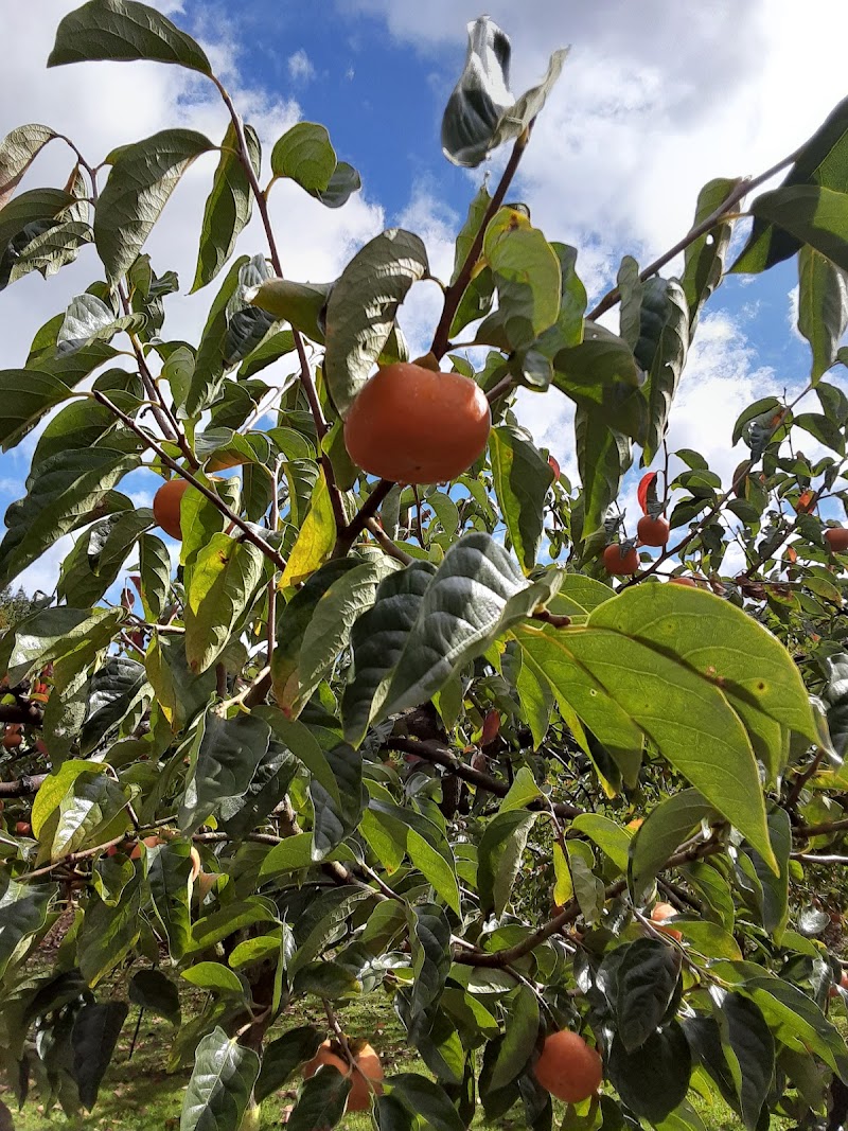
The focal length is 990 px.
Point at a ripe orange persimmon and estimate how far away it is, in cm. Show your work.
Location: (418, 424)
Endpoints: (345, 429), (491, 419)
Apparent size = √((491 - 345)² + (429 - 419)²) = 146 px
Physical size ≈ 7.5 cm
Depth = focal length · physical size / apparent size = 990 · 7.5 / 146 = 50.9 cm
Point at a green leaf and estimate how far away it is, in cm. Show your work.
Location: (383, 644)
Endpoints: (346, 738), (413, 563)
Apparent size = √((413 - 346)² + (738 - 563)²) = 187 px
Physical size ≈ 8.9 cm
Depth = focal length · physical size / apparent size = 990 · 8.9 / 187 = 47.1 cm
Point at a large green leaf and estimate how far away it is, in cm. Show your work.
Location: (369, 308)
Endpoints: (333, 400), (401, 230)
Apparent size = √((401 - 333)² + (400 - 230)²) = 183 px
Physical size ≈ 8.8 cm
Depth = focal length · physical size / apparent size = 990 · 8.8 / 183 = 47.6 cm
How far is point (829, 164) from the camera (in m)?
0.54
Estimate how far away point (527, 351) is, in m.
0.49
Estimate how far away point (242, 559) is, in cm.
70.9
